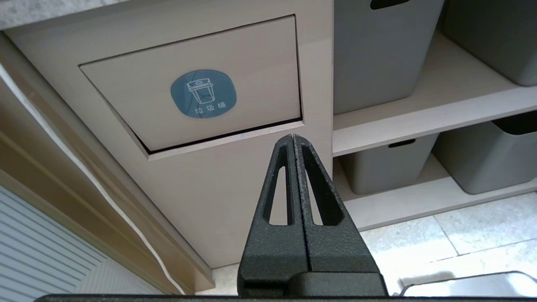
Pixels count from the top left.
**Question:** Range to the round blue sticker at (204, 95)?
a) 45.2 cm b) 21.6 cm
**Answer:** a)

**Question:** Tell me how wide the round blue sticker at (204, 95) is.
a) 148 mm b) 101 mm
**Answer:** b)

